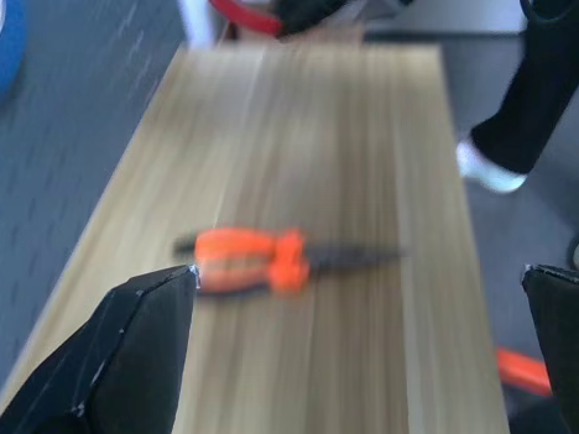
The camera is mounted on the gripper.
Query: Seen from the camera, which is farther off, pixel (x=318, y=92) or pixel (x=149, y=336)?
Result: The more distant is pixel (x=318, y=92).
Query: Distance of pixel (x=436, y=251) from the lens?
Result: Maybe 330 mm.
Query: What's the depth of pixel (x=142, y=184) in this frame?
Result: About 393 mm.
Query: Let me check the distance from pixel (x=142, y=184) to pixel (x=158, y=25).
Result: It comes to 180 mm.
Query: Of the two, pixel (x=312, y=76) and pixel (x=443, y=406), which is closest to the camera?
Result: Pixel (x=443, y=406).
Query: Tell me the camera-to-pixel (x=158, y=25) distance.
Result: That's 480 mm.
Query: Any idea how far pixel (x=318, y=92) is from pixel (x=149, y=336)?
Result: ~413 mm
